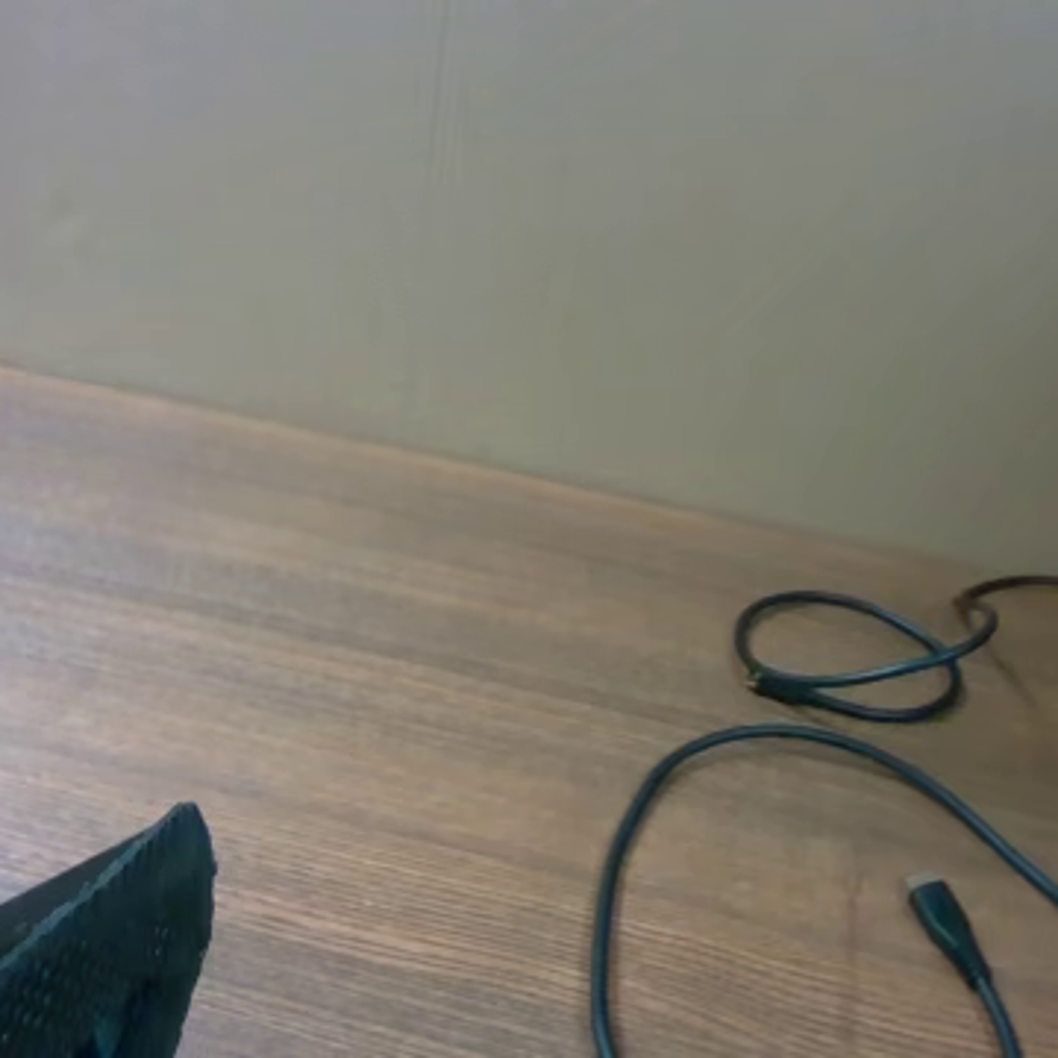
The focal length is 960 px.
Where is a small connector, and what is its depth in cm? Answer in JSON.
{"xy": [930, 894], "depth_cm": 34.9}
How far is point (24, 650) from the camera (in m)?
0.391
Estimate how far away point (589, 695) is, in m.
0.434
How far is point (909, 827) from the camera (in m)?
0.392
